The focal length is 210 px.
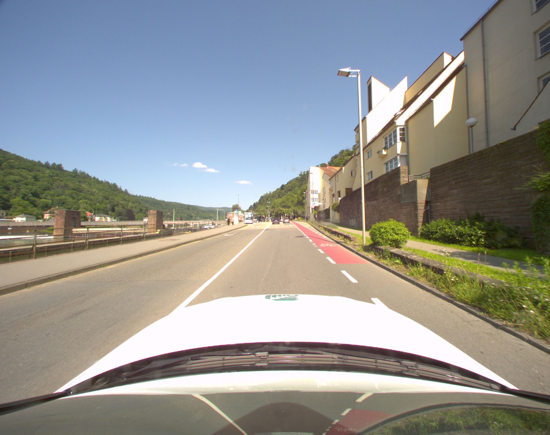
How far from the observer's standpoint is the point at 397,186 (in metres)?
13.3

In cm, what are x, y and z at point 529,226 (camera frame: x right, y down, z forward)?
(761, 31, 624)

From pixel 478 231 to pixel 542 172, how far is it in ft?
7.71

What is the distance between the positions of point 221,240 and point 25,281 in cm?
1038

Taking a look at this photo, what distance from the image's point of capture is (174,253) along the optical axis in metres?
9.81

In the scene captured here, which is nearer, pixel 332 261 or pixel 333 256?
pixel 332 261

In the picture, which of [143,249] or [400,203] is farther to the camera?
[400,203]

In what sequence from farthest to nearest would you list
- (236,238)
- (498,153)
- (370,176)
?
(370,176) > (236,238) > (498,153)

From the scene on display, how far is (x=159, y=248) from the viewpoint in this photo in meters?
10.5

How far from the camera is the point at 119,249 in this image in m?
9.73

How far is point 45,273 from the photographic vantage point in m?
5.70

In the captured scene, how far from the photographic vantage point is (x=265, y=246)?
1084 cm

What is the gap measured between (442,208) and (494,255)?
525 cm

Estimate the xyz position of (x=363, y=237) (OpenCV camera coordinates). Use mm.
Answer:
(4619, 1164, 11180)

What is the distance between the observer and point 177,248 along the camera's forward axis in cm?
1128

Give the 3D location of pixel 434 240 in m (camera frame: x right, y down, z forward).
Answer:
(6.87, 1.04, 9.06)

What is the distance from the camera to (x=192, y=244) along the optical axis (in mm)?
13268

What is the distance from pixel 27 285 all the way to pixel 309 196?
235 feet

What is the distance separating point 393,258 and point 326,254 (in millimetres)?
2444

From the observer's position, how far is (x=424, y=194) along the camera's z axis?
11.3 metres

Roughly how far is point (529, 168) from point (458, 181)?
8.88 ft

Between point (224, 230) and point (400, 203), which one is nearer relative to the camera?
point (400, 203)

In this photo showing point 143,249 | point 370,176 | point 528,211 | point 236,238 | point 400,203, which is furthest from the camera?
point 370,176
